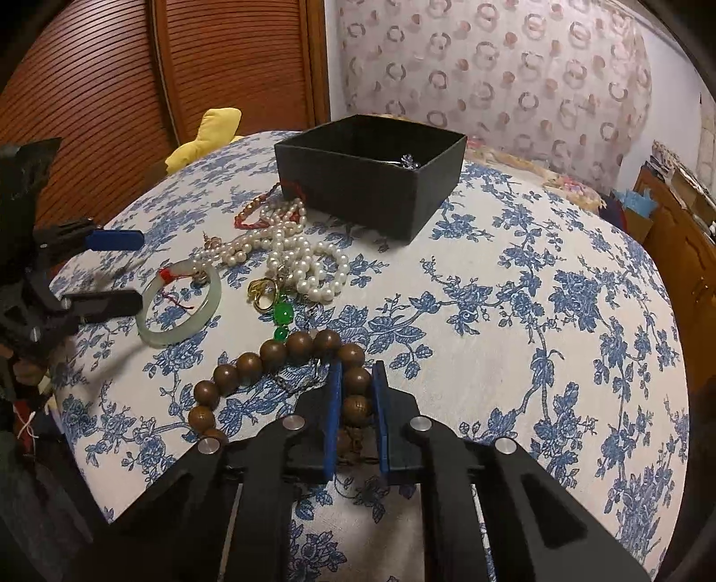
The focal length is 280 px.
the point at (401, 187) depth estimate	164 mm
depth to the point at (193, 153)	501 mm
closest between the point at (561, 436) and the point at (387, 442)	the point at (387, 442)
